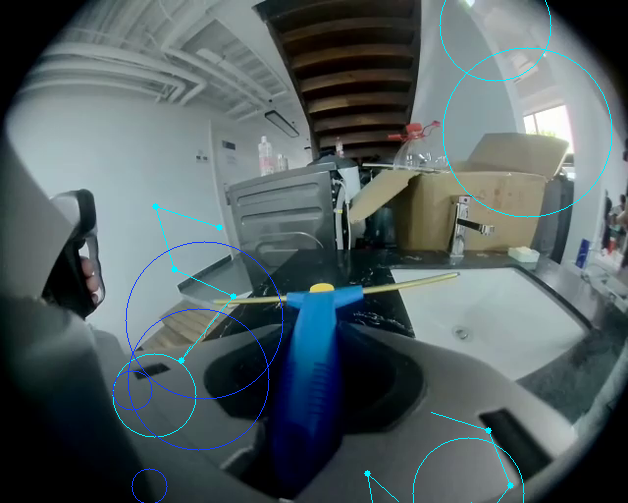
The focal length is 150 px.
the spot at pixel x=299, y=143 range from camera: 3.82 metres.
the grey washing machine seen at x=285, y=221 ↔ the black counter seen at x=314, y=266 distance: 0.32 metres.
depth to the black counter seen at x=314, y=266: 0.39 metres.
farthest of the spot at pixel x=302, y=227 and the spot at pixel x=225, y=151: The spot at pixel x=225, y=151.
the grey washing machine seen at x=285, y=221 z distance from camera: 0.63 metres.
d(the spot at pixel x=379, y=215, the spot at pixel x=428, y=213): 1.02 metres.
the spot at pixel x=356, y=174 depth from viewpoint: 1.22 metres.
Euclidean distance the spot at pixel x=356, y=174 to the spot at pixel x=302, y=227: 0.93 metres.
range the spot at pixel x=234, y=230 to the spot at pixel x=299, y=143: 3.35 metres.
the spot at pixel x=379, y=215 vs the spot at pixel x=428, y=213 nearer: The spot at pixel x=428, y=213.
